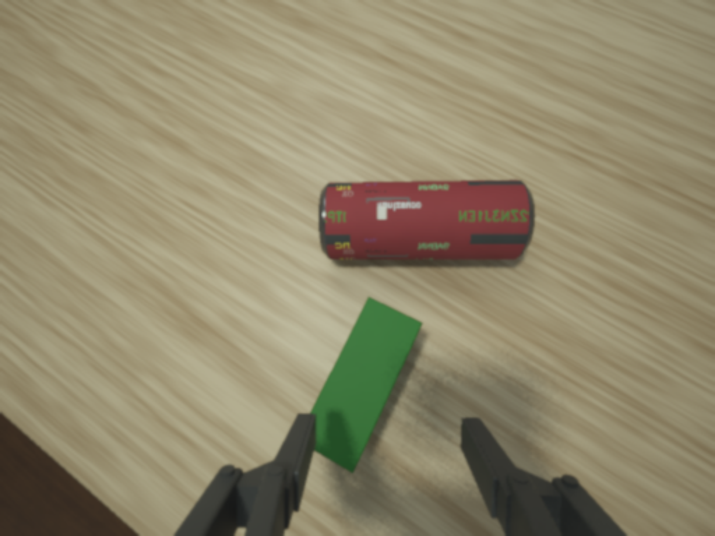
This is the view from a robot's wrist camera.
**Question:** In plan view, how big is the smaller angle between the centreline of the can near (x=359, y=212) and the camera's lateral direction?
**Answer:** 1 degree.

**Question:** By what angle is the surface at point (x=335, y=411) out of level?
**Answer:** 0 degrees.

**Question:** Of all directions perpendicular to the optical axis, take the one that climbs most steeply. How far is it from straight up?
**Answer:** 75 degrees.

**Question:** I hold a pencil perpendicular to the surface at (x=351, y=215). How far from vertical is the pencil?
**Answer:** 14 degrees.

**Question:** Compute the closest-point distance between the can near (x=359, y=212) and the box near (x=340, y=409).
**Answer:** 1.2 inches.

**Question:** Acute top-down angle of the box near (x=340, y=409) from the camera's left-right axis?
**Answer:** 63 degrees.

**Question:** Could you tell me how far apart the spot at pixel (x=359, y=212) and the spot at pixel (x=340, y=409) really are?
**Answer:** 4.6 inches.

